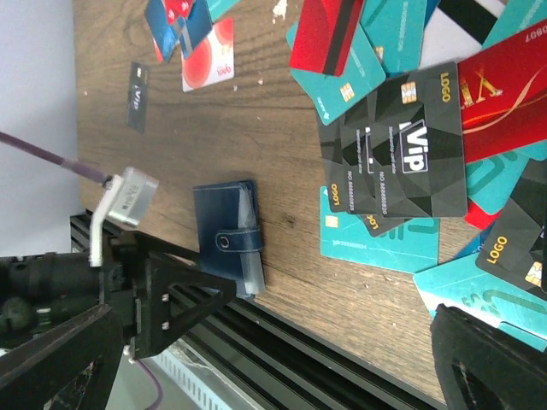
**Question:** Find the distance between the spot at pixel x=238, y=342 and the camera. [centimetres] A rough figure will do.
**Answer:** 34 centimeters

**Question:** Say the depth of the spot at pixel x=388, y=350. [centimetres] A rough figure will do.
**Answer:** 23 centimeters

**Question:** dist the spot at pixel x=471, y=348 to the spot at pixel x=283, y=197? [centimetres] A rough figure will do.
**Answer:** 21 centimeters

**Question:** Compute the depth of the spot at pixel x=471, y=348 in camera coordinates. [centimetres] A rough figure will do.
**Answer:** 8 centimeters

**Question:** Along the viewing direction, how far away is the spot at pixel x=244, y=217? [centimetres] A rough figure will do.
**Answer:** 29 centimeters

